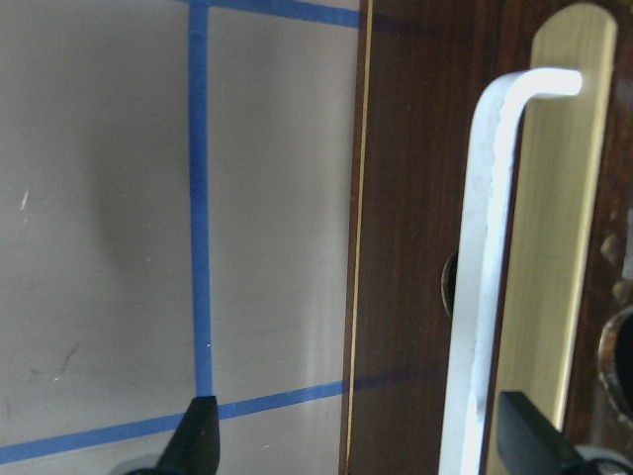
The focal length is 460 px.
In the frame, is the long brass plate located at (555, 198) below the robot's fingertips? no
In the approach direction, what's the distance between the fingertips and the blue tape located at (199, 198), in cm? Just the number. 10.7
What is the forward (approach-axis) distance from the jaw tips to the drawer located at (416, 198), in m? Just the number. 0.081
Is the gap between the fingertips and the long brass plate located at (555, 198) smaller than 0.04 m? no
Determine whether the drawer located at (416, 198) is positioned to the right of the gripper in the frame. yes
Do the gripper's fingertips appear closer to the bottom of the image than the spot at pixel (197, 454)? no
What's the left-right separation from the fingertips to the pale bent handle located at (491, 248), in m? 0.041 to the right
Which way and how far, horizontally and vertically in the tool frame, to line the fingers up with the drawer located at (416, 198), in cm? 3.6 to the right, 7.0 up
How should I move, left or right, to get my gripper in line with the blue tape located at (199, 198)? left
